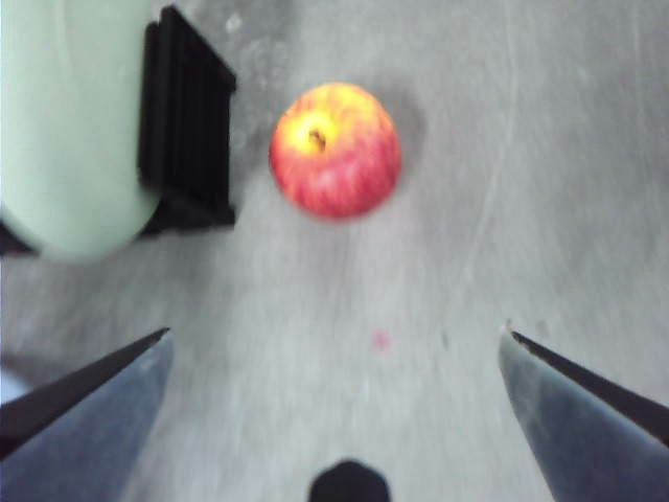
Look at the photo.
**Give the vertical distance between the gripper's pointing direction and the apple in the hand-mounted camera view. Roughly is fine. Use a full sentence.**
In the wrist camera image, the vertical offset of the apple from the gripper's pointing line is 3 cm up.

**how far till the fingertips are even with the apple
Roughly is fine. Use a full sentence.**
In the pointing direction, the distance still to close between the jaws and the apple is 14 cm.

